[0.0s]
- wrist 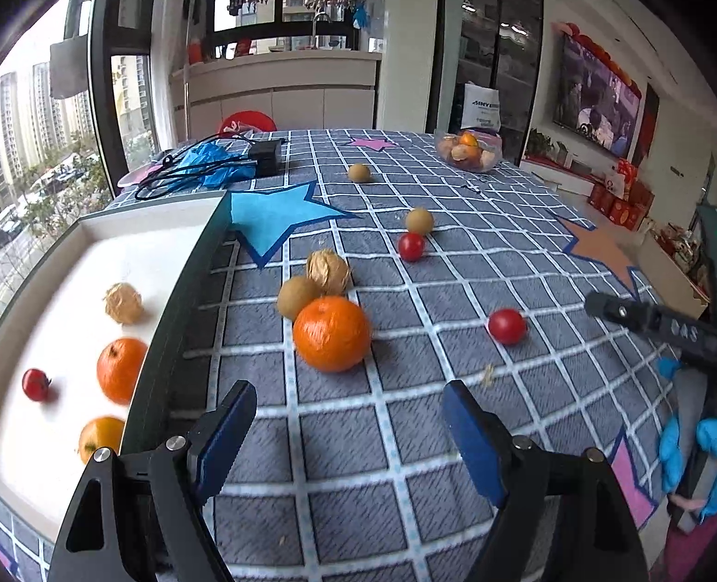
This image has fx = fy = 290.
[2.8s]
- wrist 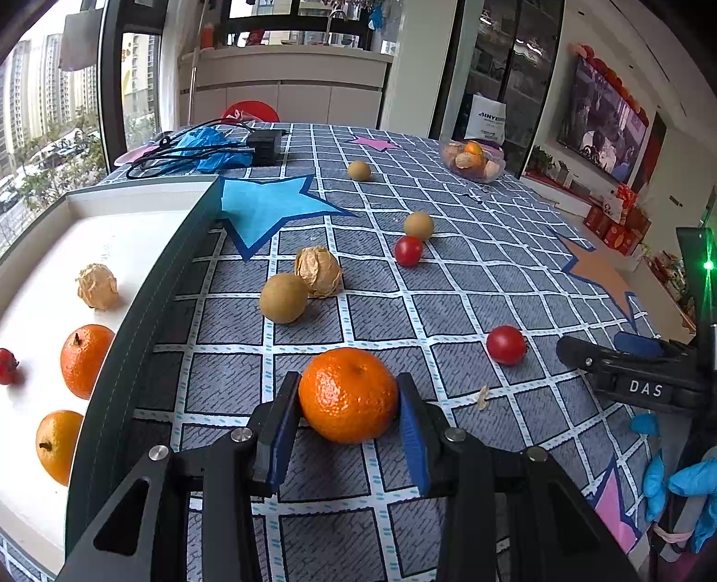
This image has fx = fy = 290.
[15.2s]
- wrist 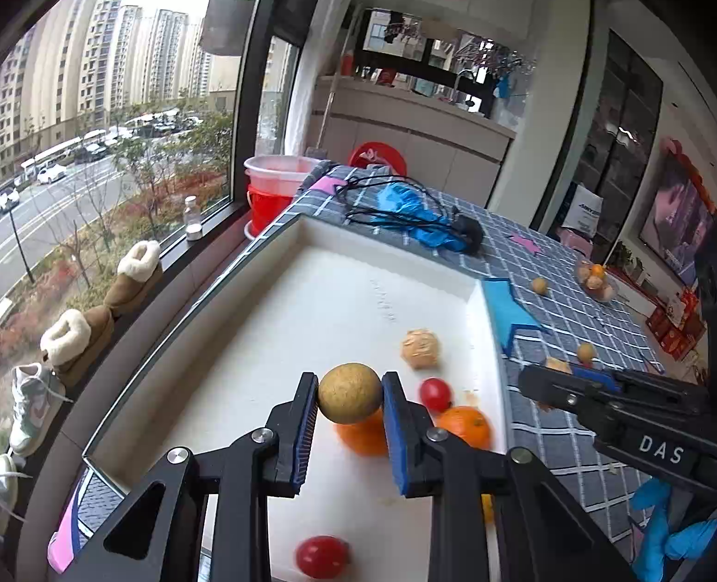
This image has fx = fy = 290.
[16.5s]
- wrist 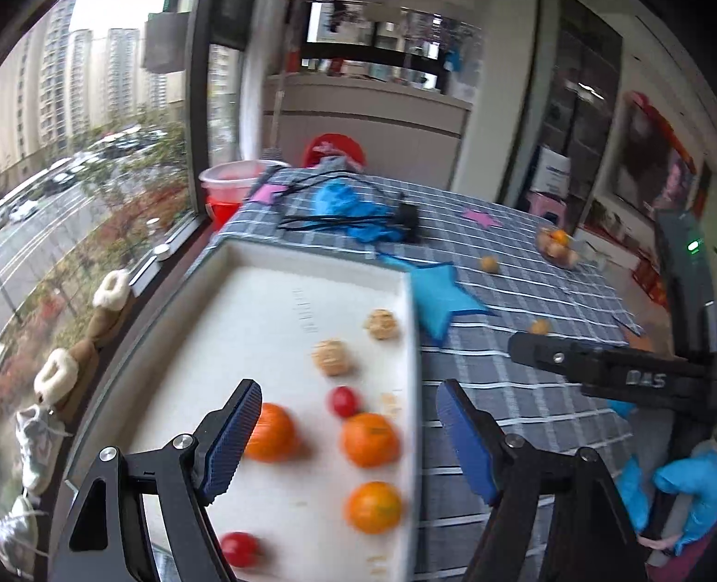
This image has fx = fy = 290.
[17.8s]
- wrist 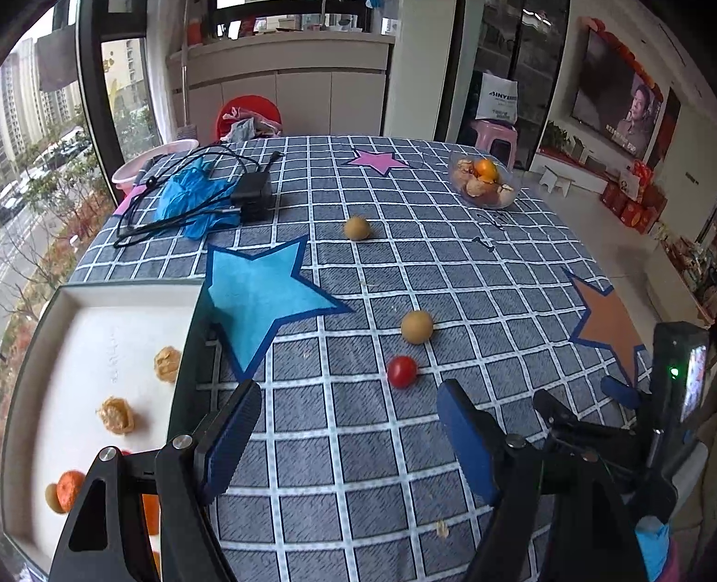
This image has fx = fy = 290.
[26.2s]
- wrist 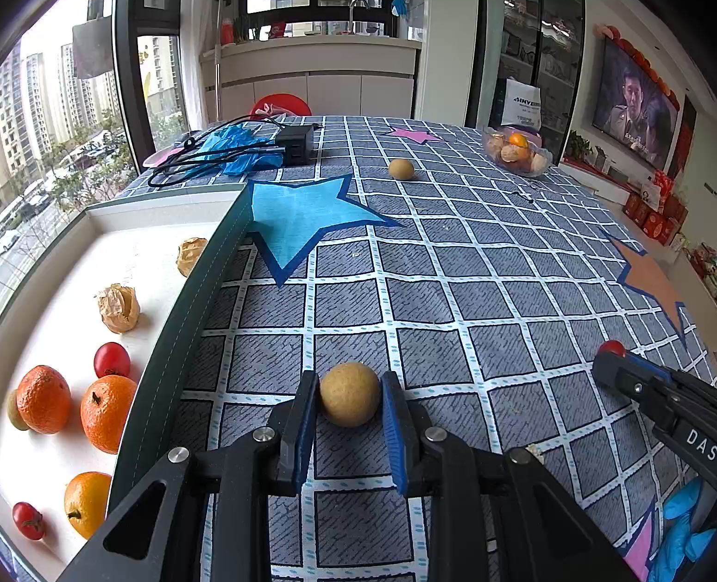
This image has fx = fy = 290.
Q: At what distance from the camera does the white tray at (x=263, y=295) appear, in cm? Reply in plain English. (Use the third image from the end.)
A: From where the picture was taken, the white tray at (x=263, y=295) is about 27.5cm away.
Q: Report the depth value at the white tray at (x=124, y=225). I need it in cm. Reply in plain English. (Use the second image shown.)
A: Looking through the camera, the white tray at (x=124, y=225) is about 19.2cm away.
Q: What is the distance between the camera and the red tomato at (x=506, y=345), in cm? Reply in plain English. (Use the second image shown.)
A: The range from the camera to the red tomato at (x=506, y=345) is 14.2cm.
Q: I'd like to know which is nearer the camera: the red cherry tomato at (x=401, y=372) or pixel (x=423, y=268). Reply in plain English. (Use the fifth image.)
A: Between the red cherry tomato at (x=401, y=372) and pixel (x=423, y=268), the one more in the foreground is the red cherry tomato at (x=401, y=372).
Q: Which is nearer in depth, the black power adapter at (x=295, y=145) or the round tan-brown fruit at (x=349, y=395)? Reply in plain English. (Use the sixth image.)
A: Between the round tan-brown fruit at (x=349, y=395) and the black power adapter at (x=295, y=145), the nearer to the camera turns out to be the round tan-brown fruit.
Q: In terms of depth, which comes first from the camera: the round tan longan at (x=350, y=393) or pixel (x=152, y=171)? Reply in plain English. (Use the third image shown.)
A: Between the round tan longan at (x=350, y=393) and pixel (x=152, y=171), the one more in the foreground is the round tan longan at (x=350, y=393).
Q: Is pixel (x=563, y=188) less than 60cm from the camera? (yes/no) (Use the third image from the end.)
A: no
